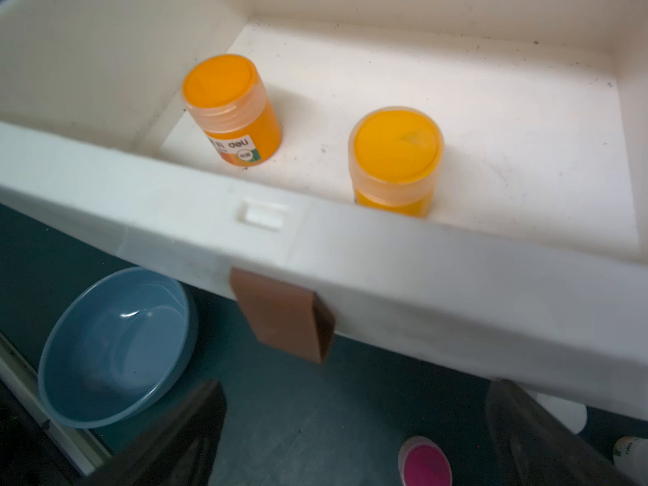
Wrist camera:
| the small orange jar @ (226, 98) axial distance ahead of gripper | 79 millimetres |
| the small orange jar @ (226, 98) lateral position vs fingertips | 57 millimetres to the left |
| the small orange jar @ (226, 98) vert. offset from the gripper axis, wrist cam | 86 millimetres up |
